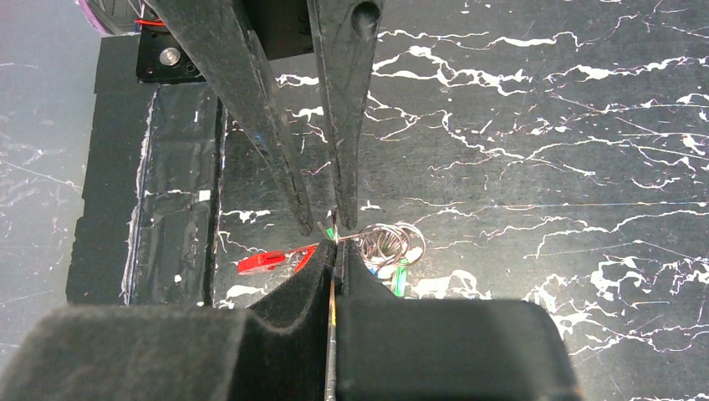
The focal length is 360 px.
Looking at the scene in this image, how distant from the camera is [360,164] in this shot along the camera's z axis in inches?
12.62

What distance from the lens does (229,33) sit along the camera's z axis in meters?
0.09

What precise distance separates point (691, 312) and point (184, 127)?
455 mm

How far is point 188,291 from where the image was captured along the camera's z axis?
30.2 cm

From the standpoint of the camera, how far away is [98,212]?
0.32 metres

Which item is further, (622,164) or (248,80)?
(622,164)

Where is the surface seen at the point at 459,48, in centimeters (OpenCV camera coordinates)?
(10.0, -14.9, 34.5)

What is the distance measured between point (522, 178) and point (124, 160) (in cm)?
35.7

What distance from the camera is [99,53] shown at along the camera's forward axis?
36.0cm

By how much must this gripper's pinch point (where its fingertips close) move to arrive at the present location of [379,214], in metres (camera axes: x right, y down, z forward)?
(0.028, -0.009, 0.160)

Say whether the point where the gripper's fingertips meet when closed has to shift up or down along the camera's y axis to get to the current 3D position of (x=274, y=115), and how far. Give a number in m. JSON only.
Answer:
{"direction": "up", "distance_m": 0.045}

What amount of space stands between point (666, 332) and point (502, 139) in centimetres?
19.6

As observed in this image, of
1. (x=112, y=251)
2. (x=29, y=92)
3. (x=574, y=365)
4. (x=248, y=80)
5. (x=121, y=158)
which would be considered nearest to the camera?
(x=248, y=80)

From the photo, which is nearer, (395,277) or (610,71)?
(395,277)

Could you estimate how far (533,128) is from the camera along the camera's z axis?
32.2cm

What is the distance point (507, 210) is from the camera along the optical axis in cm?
30.5

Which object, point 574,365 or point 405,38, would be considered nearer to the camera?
point 574,365

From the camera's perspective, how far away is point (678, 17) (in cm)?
34.3

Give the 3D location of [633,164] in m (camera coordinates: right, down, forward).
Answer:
(0.241, -0.035, 0.311)

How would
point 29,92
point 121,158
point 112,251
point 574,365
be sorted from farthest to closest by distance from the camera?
1. point 29,92
2. point 121,158
3. point 112,251
4. point 574,365

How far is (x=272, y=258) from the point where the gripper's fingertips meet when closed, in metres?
0.17

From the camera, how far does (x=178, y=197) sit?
0.32 metres

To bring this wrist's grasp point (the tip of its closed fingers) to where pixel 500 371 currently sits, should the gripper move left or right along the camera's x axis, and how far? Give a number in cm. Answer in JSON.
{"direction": "right", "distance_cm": 2.0}

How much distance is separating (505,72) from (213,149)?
280 millimetres

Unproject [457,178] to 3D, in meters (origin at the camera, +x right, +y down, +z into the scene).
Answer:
(0.089, -0.022, 0.314)

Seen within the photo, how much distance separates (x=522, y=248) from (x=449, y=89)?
0.511 ft

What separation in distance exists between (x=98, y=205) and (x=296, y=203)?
28.0cm
